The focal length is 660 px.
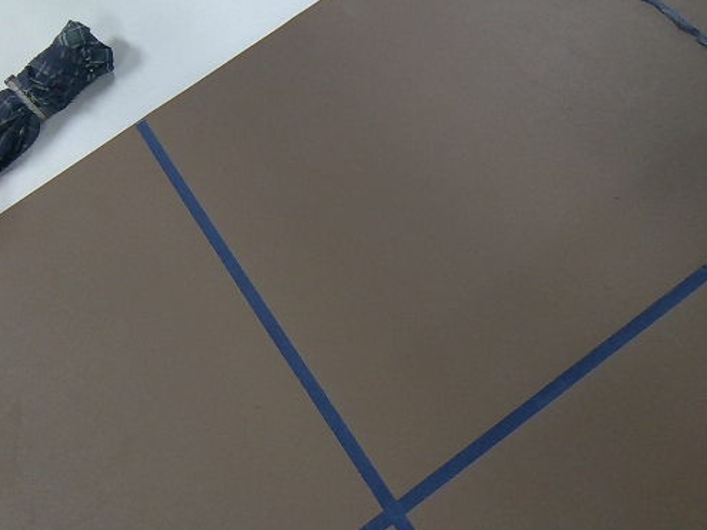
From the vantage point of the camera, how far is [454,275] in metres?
0.480

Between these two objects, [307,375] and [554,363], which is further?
[307,375]

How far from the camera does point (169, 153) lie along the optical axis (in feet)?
1.908

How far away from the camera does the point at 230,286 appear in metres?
0.517

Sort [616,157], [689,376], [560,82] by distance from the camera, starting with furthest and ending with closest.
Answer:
[560,82], [616,157], [689,376]

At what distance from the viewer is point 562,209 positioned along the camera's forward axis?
18.94 inches

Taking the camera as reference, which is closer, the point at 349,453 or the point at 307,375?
the point at 349,453

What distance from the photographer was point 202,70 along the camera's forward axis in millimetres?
750

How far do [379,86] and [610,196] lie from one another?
0.212 meters

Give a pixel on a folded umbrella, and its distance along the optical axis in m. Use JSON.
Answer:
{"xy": [27, 110], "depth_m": 0.741}

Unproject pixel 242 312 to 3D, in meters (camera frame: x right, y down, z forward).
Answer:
(-0.084, 0.036, 0.507)

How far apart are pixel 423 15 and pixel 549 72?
4.97 inches

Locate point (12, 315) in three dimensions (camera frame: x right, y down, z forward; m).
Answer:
(-0.275, 0.040, 0.552)

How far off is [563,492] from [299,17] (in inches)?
17.98

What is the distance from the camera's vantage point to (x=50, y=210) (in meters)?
0.585

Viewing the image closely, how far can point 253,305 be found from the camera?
1.663 ft

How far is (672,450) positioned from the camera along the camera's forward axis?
1.319 ft

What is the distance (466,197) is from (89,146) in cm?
45.0
